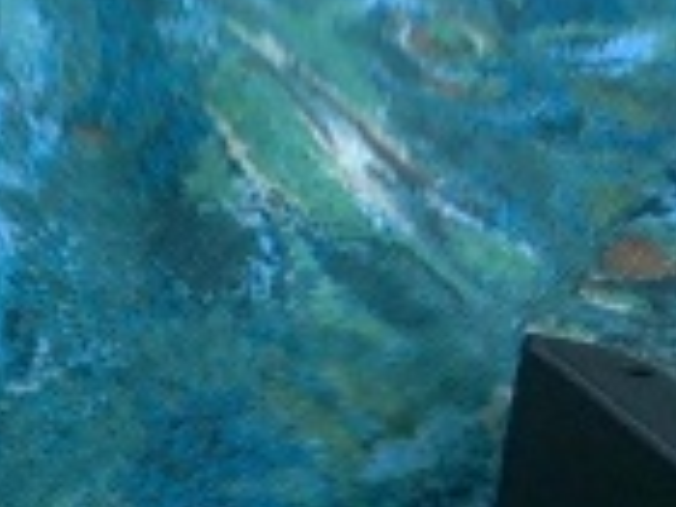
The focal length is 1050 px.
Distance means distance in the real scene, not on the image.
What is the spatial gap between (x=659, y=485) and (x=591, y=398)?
0.033 feet

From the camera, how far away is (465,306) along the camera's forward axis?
0.125 m

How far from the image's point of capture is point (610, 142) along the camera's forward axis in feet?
0.518

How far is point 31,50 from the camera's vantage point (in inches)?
4.95

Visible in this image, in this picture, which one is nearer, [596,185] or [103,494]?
[103,494]

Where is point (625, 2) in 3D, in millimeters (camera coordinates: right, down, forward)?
(43, -39, 183)

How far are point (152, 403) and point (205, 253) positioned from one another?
2.1 centimetres

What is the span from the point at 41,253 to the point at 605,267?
70 millimetres

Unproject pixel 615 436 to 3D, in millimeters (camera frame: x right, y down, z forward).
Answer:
(20, 14, 85)

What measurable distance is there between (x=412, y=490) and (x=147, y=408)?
0.088 ft

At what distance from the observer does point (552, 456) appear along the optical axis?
0.306 feet

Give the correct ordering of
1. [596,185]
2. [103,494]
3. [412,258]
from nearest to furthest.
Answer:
1. [103,494]
2. [412,258]
3. [596,185]

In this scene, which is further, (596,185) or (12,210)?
(596,185)

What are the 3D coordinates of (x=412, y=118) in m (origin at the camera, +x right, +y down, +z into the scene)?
(0.009, -0.018, 0.146)

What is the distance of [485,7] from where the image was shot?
0.563 feet

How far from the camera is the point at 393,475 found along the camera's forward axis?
0.105 m

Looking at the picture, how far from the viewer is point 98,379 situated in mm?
102

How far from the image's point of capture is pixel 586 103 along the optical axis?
0.536 ft

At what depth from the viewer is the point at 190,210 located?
0.120m

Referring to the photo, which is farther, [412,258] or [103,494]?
[412,258]

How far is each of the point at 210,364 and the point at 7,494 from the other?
2.6 centimetres

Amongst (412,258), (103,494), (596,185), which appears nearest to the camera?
(103,494)
